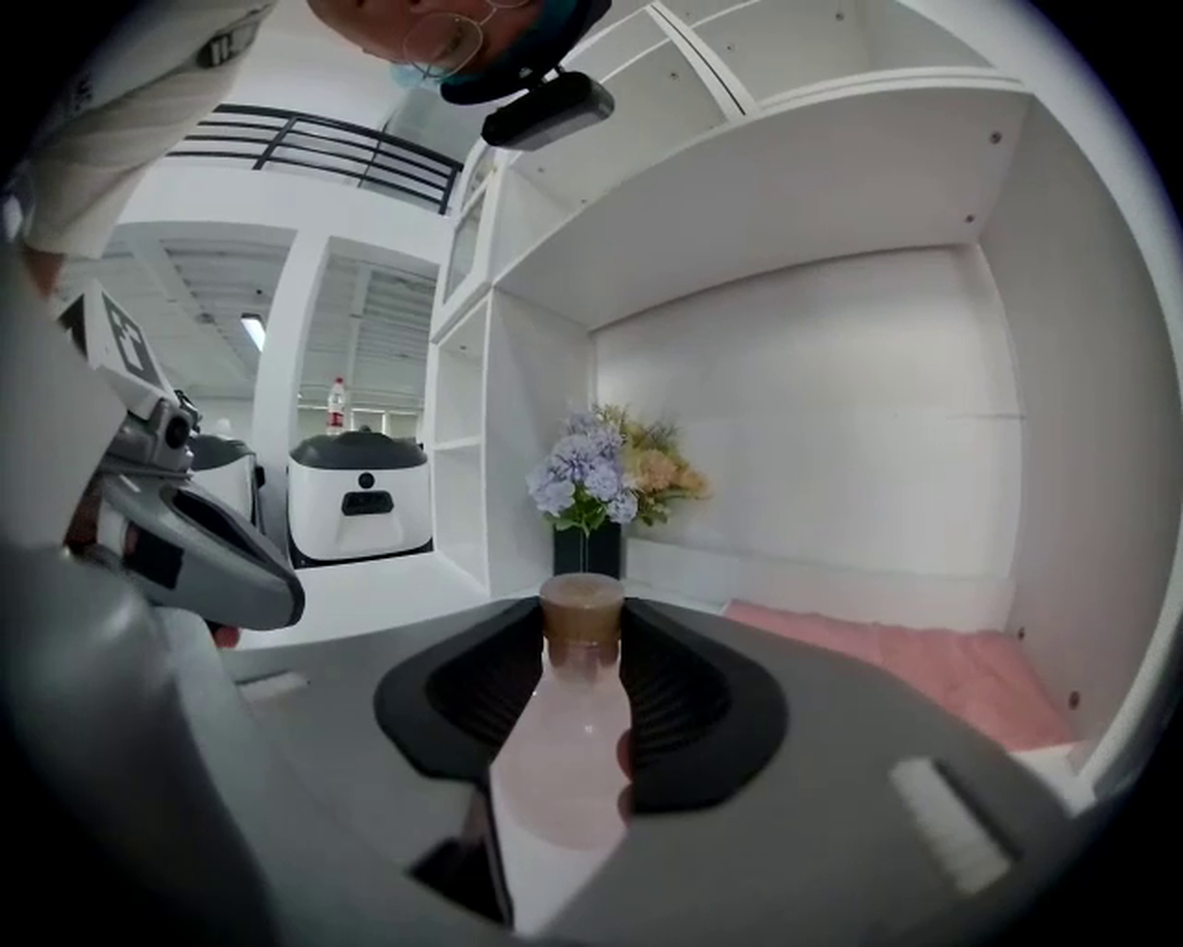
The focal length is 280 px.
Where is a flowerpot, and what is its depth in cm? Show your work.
Pixel: (601, 550)
Edges: (555, 551), (621, 551)
Size in the image = 621 − 555 = 66 px
Physical size ≈ 14.6 cm
Distance = focal length × physical size ÷ size in the image = 280 × 14.6 ÷ 66 = 61.9 cm
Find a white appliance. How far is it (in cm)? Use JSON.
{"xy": [359, 489], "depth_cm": 89.0}
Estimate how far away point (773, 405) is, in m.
0.45
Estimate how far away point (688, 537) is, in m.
0.58
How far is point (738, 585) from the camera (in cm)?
50.4
